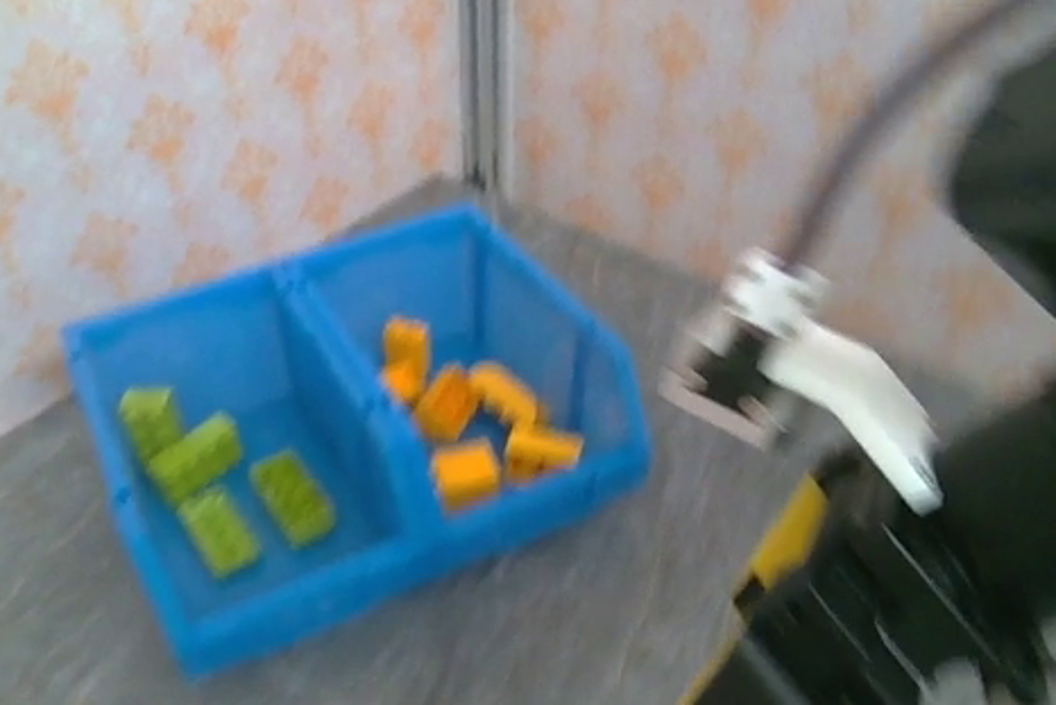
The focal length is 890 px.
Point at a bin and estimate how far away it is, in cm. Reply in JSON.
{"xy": [309, 608], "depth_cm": 49.5}
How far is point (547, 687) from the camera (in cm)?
50.3
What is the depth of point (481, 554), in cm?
54.0
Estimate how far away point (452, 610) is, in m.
0.542
